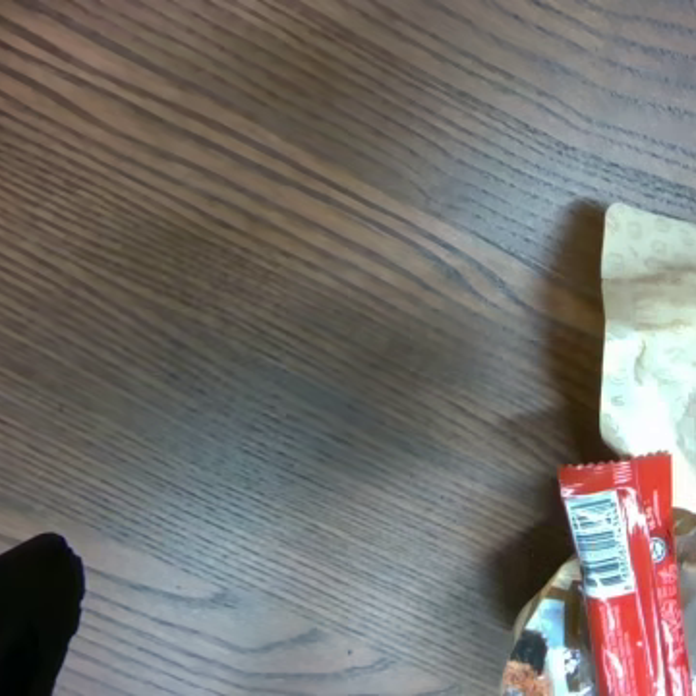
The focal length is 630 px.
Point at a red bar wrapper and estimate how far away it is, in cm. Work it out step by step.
Position in the image: (613, 492)
Edge pixels: (584, 583), (677, 574)
Span in the image = √((677 - 584)² + (583 - 574)²) = 93 px
Actual span ≈ 2.9 cm
Distance from the camera = focal length · actual span / span in the image = 630 · 2.9 / 93 = 19.6 cm
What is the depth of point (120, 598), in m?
0.240
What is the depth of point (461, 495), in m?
0.235
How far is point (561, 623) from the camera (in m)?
0.210
